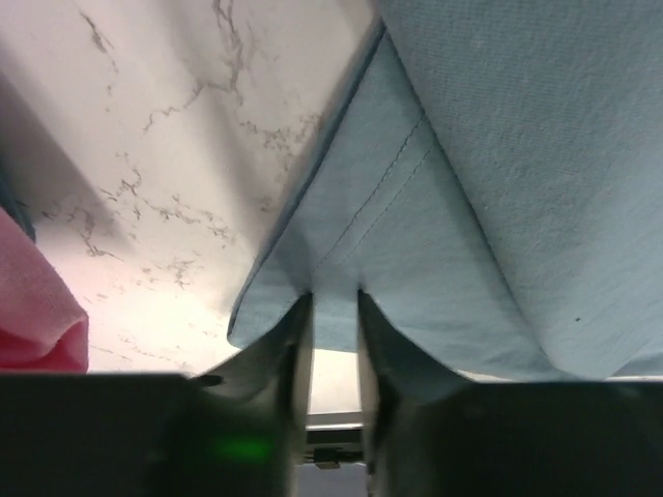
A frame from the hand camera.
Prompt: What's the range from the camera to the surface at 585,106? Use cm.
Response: 8.5 centimeters

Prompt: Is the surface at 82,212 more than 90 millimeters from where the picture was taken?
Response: yep

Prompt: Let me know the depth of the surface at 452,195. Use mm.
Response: 110 millimeters

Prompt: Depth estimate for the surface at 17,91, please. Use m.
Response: 0.088 meters

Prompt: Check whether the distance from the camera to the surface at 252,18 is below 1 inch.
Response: nope

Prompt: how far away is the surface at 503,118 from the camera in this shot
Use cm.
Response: 8.7 centimeters

